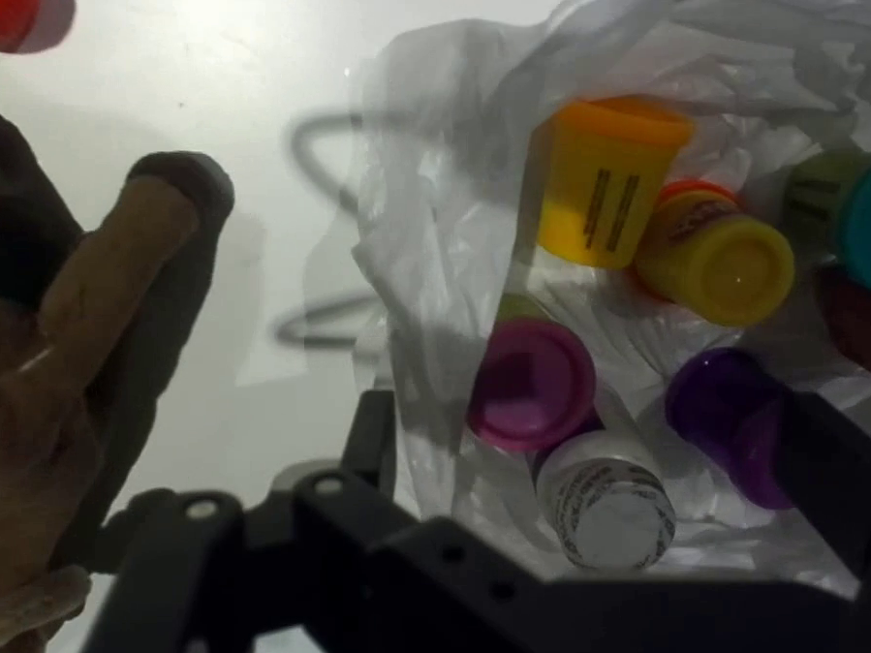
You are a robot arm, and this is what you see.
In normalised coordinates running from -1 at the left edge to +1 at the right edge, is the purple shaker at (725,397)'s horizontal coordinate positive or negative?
positive
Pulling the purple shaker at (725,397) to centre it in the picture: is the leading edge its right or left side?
left
